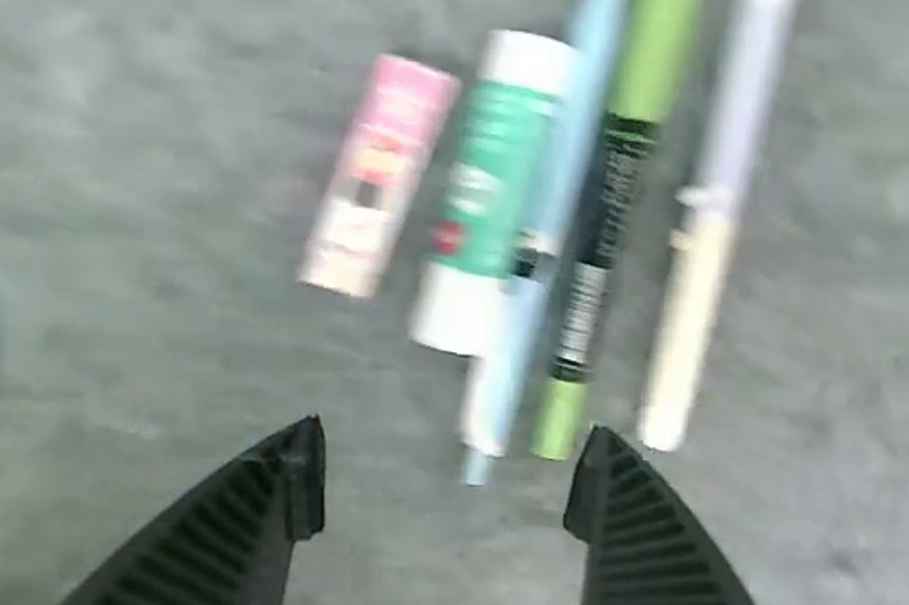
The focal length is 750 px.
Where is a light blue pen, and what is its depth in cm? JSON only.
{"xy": [552, 178], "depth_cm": 20.1}
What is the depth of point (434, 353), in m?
0.220
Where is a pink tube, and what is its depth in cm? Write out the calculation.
Pixel: (378, 177)
Edge pixels: (332, 290), (422, 63)
Size in the image = sqrt((422 - 332)**2 + (290 - 63)**2) = 244 px
Actual size ~ 6.1 cm
Distance = focal length * actual size / size in the image = 750 * 6.1 / 244 = 18.8 cm
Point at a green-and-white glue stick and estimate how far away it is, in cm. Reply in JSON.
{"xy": [486, 185], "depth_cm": 19.1}
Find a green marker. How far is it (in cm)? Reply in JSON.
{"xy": [619, 162], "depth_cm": 20.6}
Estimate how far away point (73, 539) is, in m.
0.217
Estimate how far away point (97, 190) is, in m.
0.194
